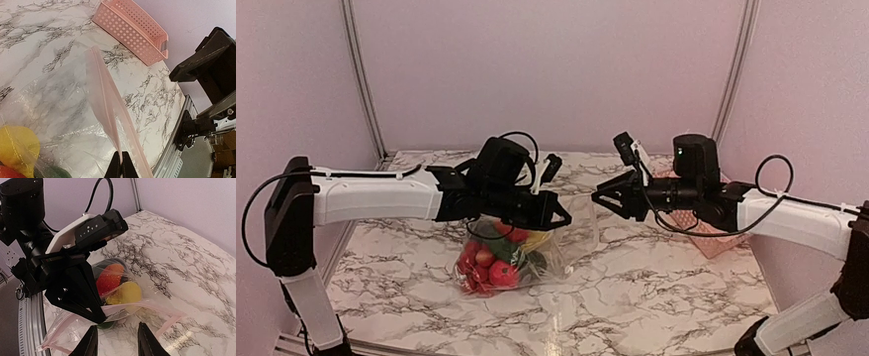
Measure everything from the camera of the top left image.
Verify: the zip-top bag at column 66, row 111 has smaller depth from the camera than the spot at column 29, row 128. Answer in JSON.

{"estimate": false}

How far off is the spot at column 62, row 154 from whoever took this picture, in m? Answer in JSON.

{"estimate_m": 0.202}

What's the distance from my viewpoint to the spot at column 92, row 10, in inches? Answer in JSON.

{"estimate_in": 15.4}

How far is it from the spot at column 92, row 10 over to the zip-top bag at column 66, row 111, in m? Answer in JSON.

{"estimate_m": 0.375}

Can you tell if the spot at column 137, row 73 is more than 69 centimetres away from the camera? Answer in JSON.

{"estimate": false}

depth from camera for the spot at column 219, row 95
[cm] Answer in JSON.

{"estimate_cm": 11.3}

